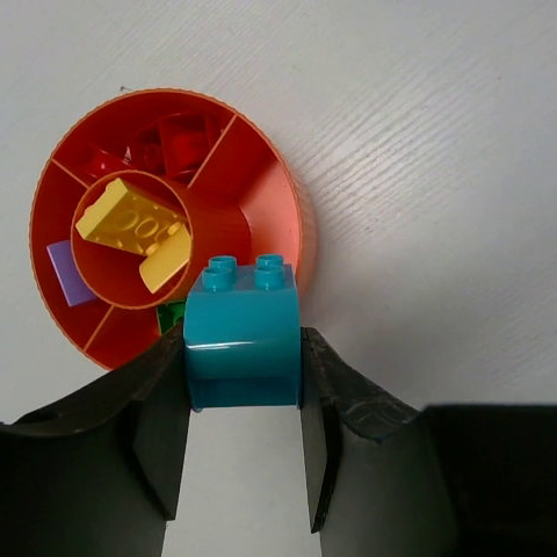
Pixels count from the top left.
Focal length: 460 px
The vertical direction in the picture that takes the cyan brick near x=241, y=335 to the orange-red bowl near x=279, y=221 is up.
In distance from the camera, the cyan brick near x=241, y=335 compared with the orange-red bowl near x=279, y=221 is closer.
